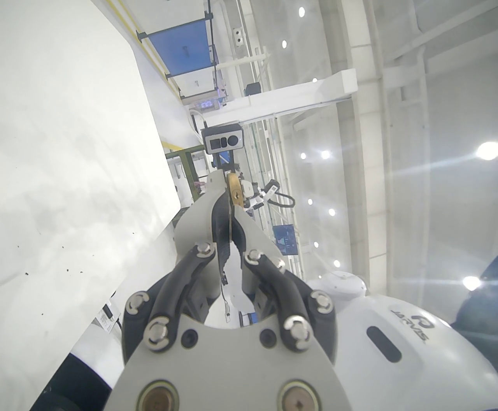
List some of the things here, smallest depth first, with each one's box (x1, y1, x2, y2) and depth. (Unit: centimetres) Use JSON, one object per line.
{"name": "white robot body", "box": [307, 271, 366, 313], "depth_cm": 49.7}
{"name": "green metal frame", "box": [165, 145, 205, 202], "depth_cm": 180.8}
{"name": "blue panel", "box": [149, 20, 212, 76], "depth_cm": 316.0}

